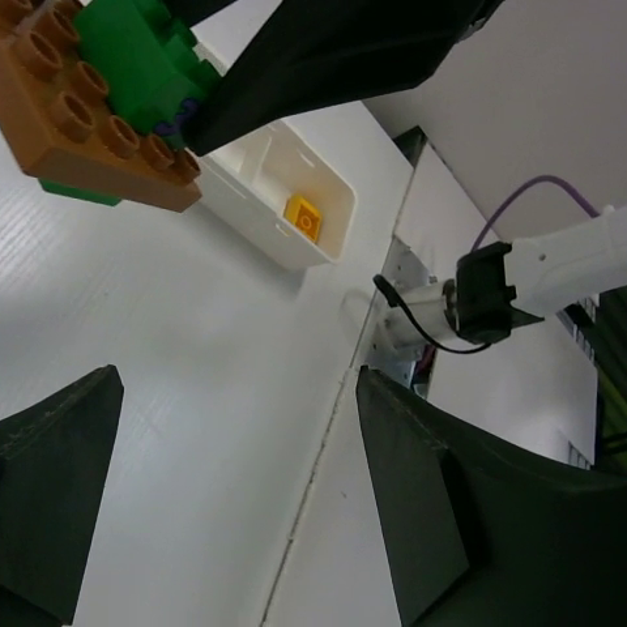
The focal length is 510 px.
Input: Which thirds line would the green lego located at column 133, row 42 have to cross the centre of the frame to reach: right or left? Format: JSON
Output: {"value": "right"}
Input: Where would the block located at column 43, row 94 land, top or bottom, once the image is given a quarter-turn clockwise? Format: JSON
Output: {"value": "top"}
